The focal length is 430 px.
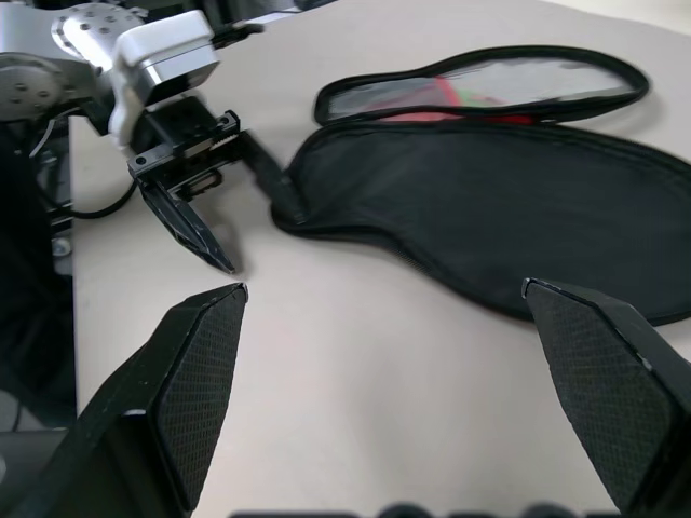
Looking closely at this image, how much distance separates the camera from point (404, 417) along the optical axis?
18.8 cm

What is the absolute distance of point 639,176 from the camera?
26.9 centimetres

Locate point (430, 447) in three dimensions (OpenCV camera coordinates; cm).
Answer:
(3.8, 7.9, 17.7)

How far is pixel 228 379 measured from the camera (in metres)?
0.090

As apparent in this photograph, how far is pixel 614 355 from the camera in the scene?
2.73 inches

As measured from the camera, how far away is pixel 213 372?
80mm

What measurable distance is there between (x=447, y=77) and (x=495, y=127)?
0.431 feet

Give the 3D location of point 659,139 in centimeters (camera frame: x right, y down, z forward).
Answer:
(23.2, -8.7, 30.6)

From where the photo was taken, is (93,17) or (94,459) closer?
(94,459)

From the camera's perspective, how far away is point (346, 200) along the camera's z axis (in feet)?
0.922

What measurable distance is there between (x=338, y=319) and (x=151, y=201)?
141mm

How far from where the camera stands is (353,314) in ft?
0.753

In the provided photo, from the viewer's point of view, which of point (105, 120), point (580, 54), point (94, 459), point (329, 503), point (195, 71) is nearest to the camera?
point (94, 459)

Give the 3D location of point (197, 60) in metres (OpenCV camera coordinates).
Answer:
(-0.074, -0.103, 0.220)

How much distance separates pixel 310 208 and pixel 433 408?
0.149 meters

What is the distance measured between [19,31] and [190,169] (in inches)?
5.29

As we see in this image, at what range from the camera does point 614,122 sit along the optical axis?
0.329m

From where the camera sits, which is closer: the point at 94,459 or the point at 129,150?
the point at 94,459

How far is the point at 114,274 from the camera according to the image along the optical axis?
0.277 meters

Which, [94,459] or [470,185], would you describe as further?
[470,185]

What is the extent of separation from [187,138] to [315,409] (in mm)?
174

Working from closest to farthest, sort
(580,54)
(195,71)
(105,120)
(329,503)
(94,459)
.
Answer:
(94,459) → (329,503) → (195,71) → (105,120) → (580,54)

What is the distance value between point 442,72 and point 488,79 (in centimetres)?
4.6
